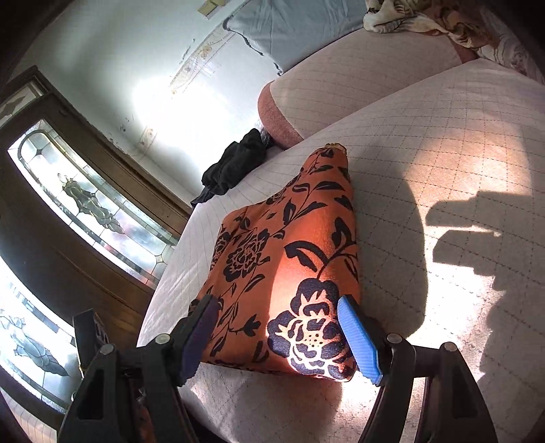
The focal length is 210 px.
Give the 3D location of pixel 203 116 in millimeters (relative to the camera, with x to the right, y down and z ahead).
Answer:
(-370, -628, 904)

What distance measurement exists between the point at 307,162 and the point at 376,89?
426mm

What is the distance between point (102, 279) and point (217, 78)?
1123mm

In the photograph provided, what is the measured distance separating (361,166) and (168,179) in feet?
4.287

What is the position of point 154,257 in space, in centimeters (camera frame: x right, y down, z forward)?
(-69.7, 11.0, 106.3)

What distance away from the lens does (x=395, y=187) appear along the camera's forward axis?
0.737 feet

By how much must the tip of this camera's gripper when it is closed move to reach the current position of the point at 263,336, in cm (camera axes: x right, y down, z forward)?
(-1.0, 4.1, 2.4)

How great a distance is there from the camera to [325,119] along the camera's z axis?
547 mm

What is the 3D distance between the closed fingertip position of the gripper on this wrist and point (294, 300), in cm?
2.7

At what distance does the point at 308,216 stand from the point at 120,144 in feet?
4.748

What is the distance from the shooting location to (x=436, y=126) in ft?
0.732

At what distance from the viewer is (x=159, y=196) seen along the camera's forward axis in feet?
3.878

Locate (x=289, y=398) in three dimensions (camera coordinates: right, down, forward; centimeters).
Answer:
(1.4, 14.8, 15.2)

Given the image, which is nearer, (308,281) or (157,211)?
(308,281)

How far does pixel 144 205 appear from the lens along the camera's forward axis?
1096 millimetres

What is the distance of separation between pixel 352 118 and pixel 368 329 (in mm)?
531

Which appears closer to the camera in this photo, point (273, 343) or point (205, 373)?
point (273, 343)

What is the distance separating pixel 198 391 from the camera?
22.6 cm

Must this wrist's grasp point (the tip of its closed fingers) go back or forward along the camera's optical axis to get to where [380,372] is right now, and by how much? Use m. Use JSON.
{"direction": "back", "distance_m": 0.072}

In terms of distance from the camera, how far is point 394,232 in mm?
192

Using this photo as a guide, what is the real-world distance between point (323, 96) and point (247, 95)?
0.459m

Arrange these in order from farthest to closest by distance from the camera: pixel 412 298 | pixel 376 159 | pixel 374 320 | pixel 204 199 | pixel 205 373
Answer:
pixel 204 199, pixel 376 159, pixel 205 373, pixel 412 298, pixel 374 320

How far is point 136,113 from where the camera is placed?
0.888 meters

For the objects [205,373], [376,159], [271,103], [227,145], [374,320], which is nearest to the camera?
[374,320]

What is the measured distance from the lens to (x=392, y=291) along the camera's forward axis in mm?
157

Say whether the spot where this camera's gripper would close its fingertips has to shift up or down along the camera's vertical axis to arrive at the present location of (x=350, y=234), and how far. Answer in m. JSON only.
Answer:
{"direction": "up", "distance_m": 0.039}

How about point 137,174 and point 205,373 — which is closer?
point 205,373
